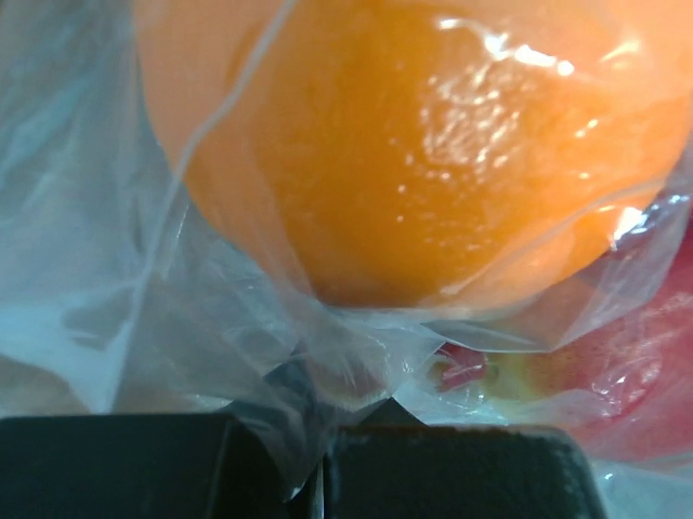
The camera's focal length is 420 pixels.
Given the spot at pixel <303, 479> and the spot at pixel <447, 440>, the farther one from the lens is the spot at pixel <303, 479>.
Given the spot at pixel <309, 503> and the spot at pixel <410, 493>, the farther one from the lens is the spot at pixel <309, 503>.
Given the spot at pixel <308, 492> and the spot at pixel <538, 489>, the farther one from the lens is the spot at pixel <308, 492>.
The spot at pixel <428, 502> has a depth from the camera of 3.0 cm.
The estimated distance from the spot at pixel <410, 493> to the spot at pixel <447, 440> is 0.5 cm.
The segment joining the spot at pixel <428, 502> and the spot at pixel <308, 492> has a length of 4.3 cm.
